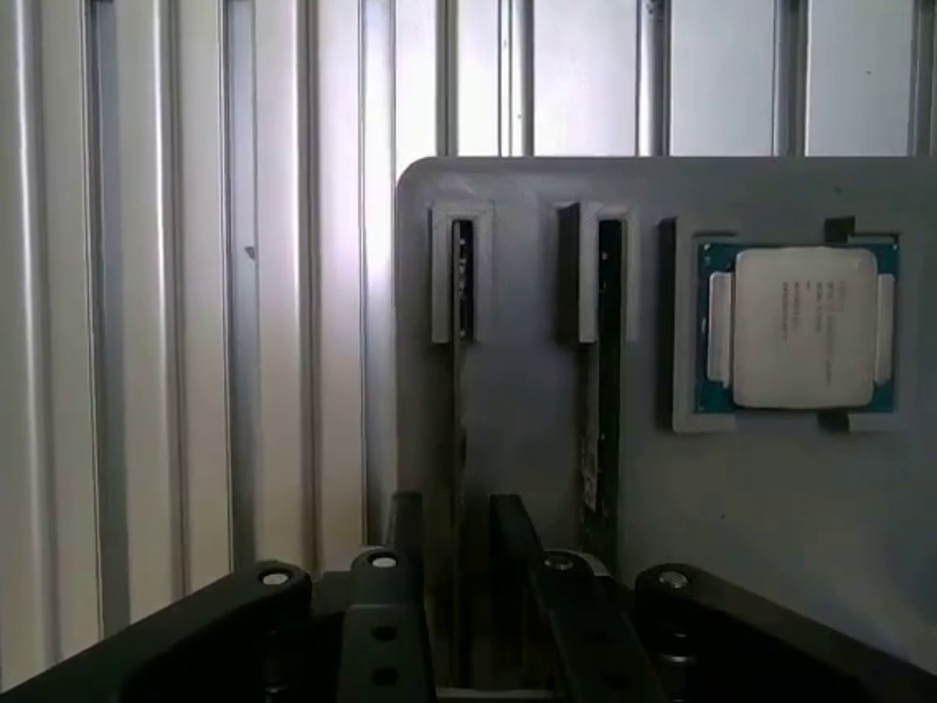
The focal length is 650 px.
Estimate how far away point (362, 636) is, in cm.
8.5
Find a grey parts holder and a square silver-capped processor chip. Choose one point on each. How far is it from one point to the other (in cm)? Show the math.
Grey parts holder: at (799, 509), depth: about 18.4 cm
Square silver-capped processor chip: at (807, 299), depth: about 16.7 cm
Difference in the image plane: about 6.0 cm
Depth difference = 18.4 - 16.7 = 1.7 cm
Total distance = sqrt(difference in the image plane^2 + depth difference^2) = sqrt(6.0^2 + 1.7^2) = 6.2 cm
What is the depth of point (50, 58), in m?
0.187
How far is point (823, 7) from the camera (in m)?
0.184
